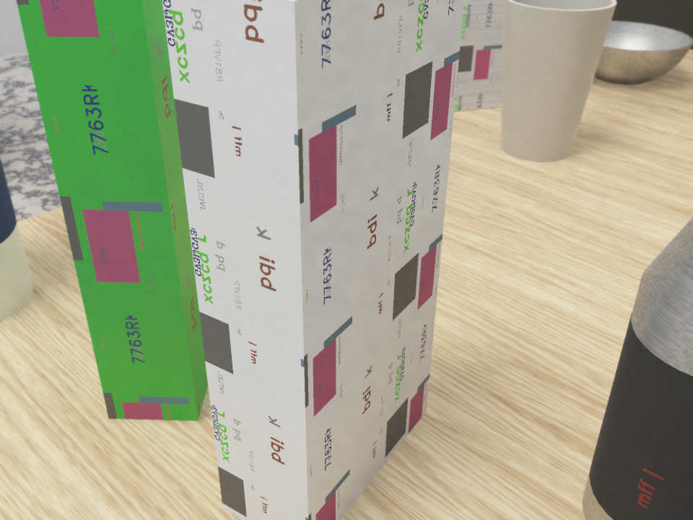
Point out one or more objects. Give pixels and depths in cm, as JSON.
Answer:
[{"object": "bowl", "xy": [640, 61], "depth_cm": 67.1}]

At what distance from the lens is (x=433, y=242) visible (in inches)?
10.28

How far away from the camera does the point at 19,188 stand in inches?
87.53

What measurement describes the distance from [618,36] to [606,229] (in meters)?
0.398

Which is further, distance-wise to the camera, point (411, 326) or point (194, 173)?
point (411, 326)

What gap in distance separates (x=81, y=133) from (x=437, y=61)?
0.393 ft

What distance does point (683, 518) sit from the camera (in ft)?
0.755

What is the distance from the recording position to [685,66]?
77.0 centimetres

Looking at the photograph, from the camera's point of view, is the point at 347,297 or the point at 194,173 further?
the point at 347,297

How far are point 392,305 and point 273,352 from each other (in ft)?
0.175

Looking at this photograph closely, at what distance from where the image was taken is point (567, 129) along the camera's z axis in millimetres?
534

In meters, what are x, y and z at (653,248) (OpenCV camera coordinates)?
(0.188, -0.007, 0.438)

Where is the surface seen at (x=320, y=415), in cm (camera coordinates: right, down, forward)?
(-0.8, 4.8, 22.3)

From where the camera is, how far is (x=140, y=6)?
217 millimetres

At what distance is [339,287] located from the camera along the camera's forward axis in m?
0.208

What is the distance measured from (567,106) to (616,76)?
0.698 ft

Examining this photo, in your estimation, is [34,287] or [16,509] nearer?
[16,509]

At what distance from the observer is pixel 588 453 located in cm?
29.4
